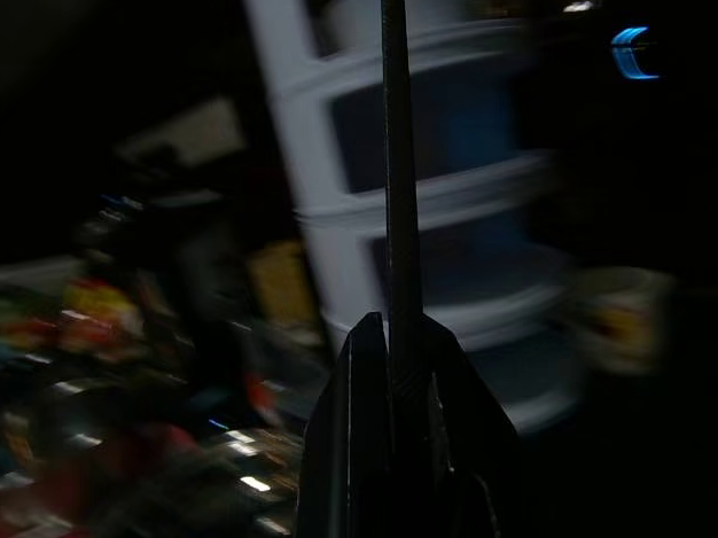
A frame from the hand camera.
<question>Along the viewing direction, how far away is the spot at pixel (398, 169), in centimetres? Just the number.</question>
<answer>9.2</answer>
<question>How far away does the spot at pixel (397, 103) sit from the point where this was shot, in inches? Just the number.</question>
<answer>3.8</answer>
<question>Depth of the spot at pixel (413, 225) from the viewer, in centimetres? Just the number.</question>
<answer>9.1</answer>
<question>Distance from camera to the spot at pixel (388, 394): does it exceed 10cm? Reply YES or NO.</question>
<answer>NO</answer>
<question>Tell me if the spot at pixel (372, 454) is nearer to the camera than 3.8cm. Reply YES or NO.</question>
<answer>NO</answer>
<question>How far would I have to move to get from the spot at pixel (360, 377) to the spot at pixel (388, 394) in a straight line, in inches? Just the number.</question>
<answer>0.2</answer>
